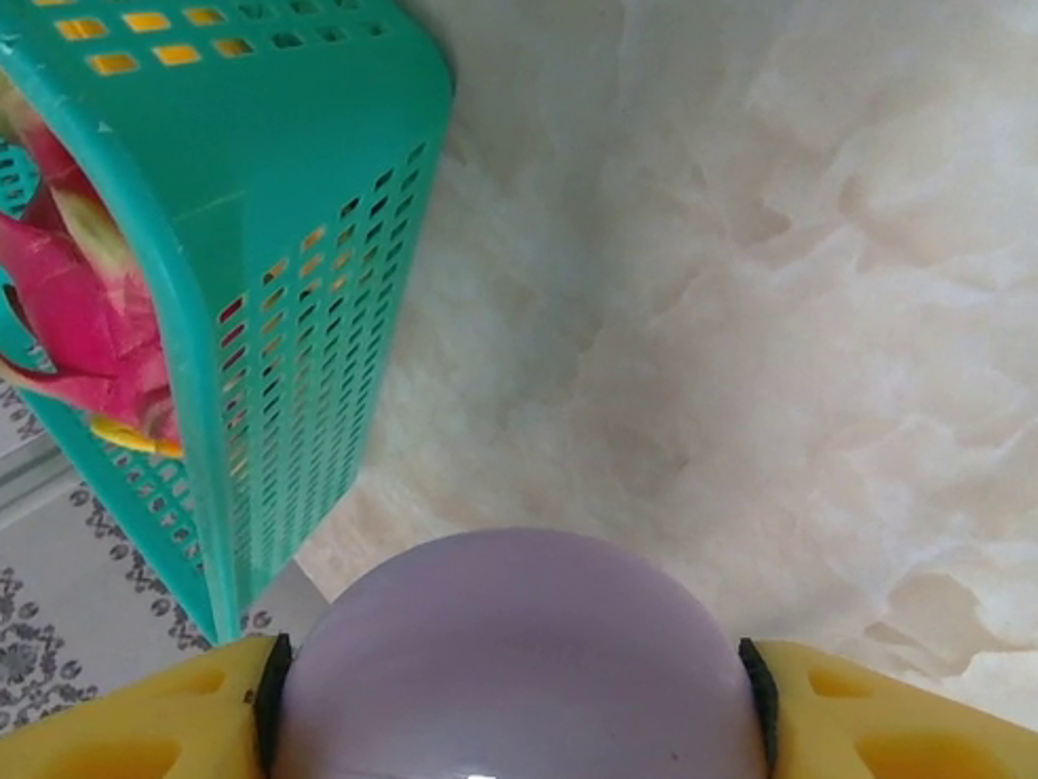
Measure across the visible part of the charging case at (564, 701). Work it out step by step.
Real span ≈ 4.4 cm
Opposite edges: (283, 701), (752, 701)
Span in the image = 752 − 283 = 469 px
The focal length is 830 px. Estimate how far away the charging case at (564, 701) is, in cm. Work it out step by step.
Depth = focal length × real span ÷ span in the image = 830 × 4.4 ÷ 469 = 7.8 cm
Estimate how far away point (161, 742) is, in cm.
7.0
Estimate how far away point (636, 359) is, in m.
0.232
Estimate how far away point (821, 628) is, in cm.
23.5
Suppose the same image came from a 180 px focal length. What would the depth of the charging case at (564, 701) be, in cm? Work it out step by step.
Depth = focal length × real span ÷ span in the image = 180 × 4.4 ÷ 469 = 1.7 cm
